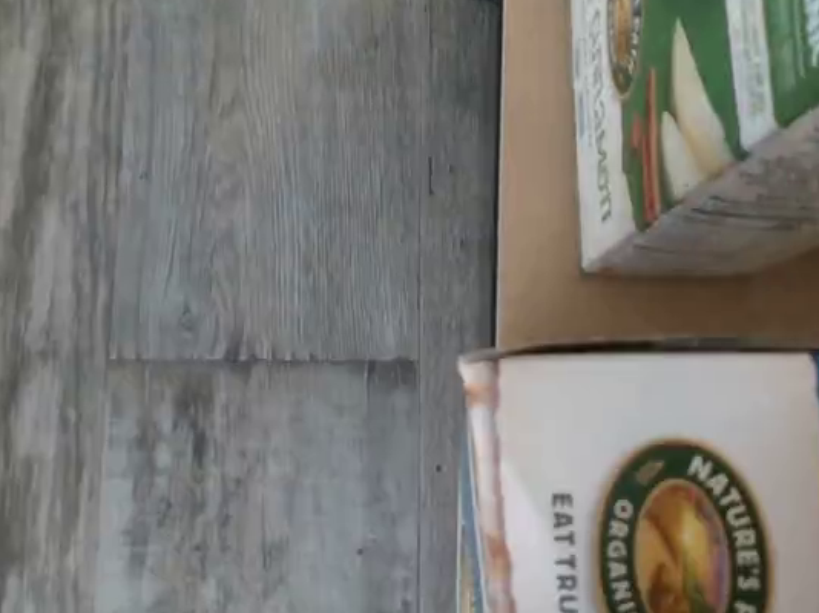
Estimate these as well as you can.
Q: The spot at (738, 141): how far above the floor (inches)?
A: 9.1 inches.
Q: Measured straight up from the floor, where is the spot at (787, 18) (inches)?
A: 10.1 inches.
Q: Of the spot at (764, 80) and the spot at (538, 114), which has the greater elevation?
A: The spot at (764, 80).
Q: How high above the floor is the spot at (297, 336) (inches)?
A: 0.0 inches.
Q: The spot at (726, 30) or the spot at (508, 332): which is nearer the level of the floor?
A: The spot at (508, 332).
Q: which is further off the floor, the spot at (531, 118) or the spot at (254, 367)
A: The spot at (531, 118).
